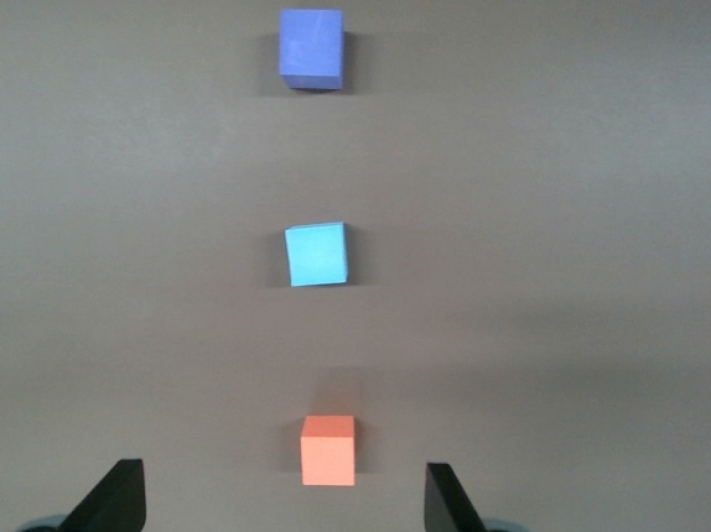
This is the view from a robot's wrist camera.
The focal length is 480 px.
How wide is the blue block at (318, 254) where the fingers would close on it?
[1] 123 mm
[2] 239 mm
[3] 64 mm
-> [3] 64 mm
camera to the blue block at (318, 254) distance pls
[1] 244 mm
[2] 515 mm
-> [2] 515 mm
Can the hand, opened 200 mm, get around the orange block at (328, 450)?
[1] Yes
[2] No
-> [1] Yes
Which has more distance from the camera: the purple block at (312, 47) or the orange block at (328, 450)?
[1] the purple block
[2] the orange block
-> [2] the orange block
